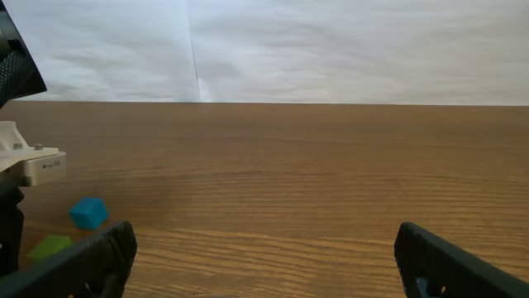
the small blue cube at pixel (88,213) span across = 4.0 cm.
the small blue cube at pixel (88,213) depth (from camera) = 31.9 cm.
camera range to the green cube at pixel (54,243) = 27.5 cm.
